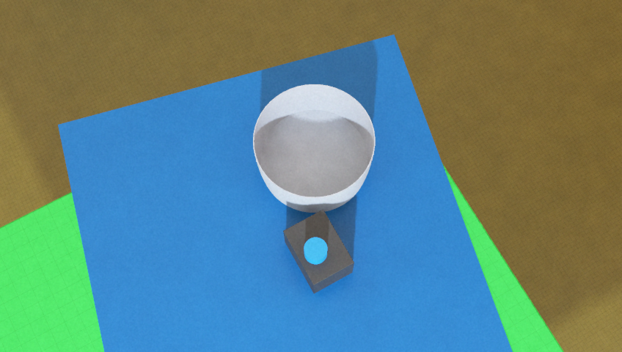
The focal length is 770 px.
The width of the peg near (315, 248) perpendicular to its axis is 1in.
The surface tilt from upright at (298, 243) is 90 deg.
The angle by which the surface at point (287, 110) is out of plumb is 4 deg.
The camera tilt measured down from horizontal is 71 deg.
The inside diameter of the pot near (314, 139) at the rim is 5in.
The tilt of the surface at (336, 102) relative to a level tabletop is 87 deg.
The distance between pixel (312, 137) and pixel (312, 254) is 7in.
